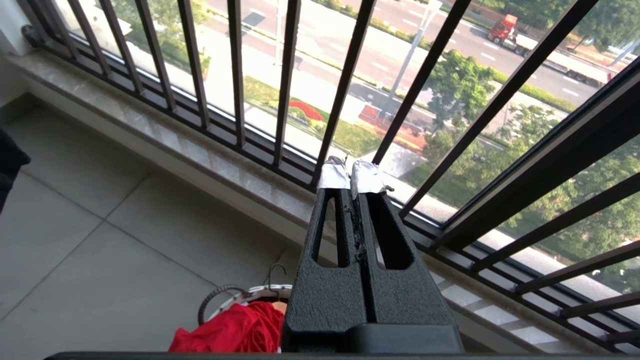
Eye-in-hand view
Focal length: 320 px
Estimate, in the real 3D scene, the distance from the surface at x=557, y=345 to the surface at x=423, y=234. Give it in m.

0.339 metres

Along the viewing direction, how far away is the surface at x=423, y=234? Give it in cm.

70.3 centimetres

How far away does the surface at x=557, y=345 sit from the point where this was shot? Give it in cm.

65.1 centimetres

